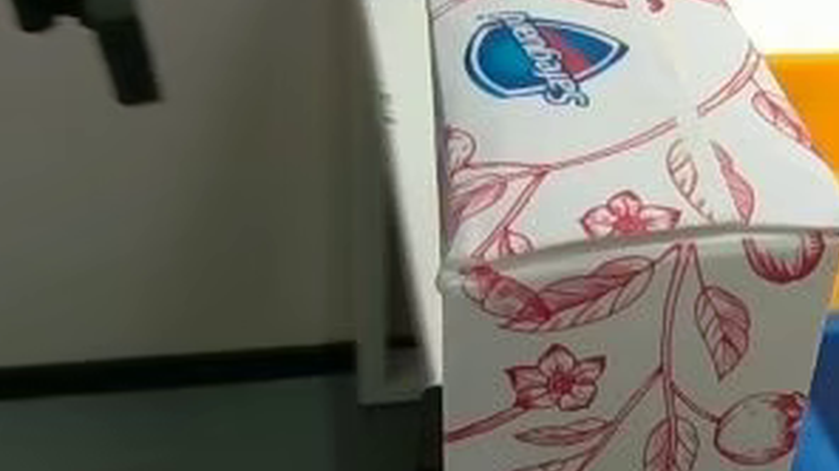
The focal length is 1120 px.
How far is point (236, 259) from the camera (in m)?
1.206
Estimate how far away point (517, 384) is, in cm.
10.1
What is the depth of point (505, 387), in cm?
10.1
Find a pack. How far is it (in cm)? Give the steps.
Position in the image: (613, 282)
Edges: (442, 305), (833, 291)
Span in pixels = sqrt((833 - 442)^2 + (305 - 291)^2) = 391 px
Physical span: about 3.5 cm
Distance = focal length * physical span / span in pixels = 1120 * 3.5 / 391 = 10.0 cm
